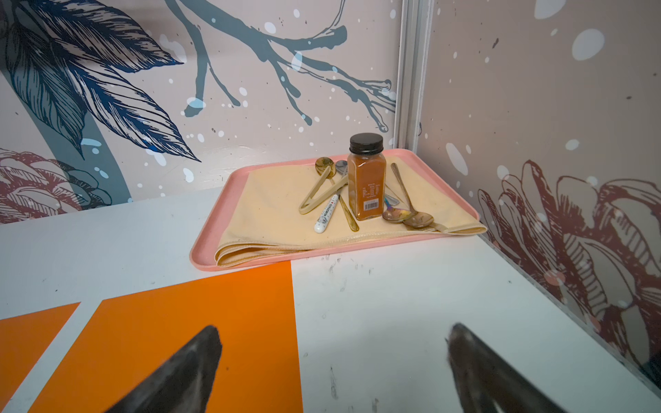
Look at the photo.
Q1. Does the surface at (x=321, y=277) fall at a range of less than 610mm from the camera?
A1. yes

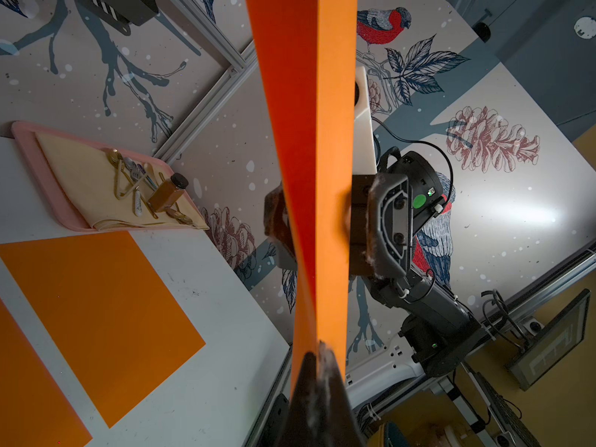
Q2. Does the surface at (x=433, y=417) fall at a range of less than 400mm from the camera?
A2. no

